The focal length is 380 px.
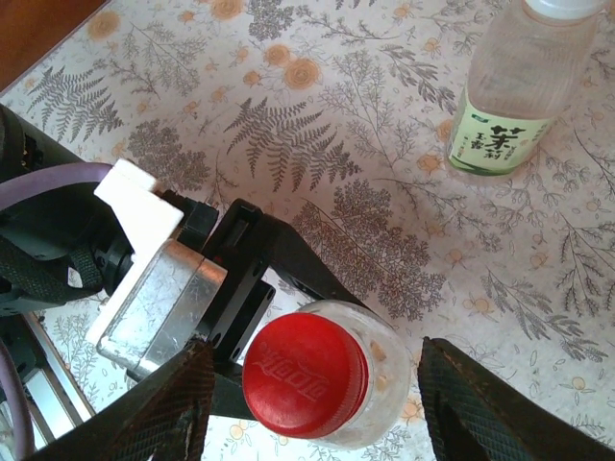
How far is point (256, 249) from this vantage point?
187mm

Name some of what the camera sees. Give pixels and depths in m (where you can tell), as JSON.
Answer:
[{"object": "short clear bottle", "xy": [384, 370]}, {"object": "white cap", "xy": [562, 8]}, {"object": "red cap", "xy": [306, 376], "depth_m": 0.088}]

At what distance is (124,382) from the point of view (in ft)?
1.168

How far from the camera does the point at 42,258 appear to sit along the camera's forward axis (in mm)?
180

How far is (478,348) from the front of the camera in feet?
1.010

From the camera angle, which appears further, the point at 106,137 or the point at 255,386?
the point at 106,137

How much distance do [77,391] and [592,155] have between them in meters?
0.531

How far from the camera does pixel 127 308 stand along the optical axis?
4.68 inches

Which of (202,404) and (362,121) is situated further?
(362,121)

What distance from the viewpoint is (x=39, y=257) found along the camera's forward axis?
17.9cm

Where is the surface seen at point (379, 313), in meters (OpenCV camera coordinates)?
(0.062, 0.070, 0.330)

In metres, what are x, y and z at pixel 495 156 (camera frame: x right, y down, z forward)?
(0.141, -0.059, 0.281)

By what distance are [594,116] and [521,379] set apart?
24.9 cm

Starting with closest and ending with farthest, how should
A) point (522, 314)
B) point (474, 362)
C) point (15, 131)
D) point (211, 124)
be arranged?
point (474, 362) < point (15, 131) < point (522, 314) < point (211, 124)

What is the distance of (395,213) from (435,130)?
95 mm

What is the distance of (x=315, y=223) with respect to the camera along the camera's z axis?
36.3 centimetres

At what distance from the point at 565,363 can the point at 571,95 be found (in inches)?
8.07

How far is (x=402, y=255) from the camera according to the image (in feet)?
1.115
